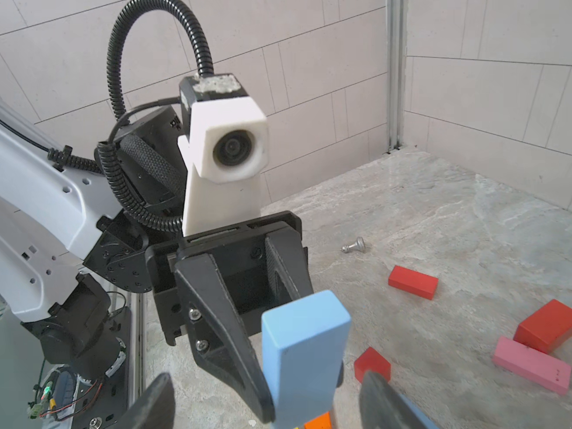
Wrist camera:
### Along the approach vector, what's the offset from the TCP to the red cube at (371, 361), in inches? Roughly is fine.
roughly 7 in

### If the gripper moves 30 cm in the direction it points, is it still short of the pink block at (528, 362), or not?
nope

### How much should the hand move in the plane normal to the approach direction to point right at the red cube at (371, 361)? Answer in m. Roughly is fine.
0.12 m to the right, then 0.21 m down

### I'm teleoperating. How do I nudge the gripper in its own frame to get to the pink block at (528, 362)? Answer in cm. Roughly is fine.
28 cm to the right, then 18 cm down, then 16 cm forward

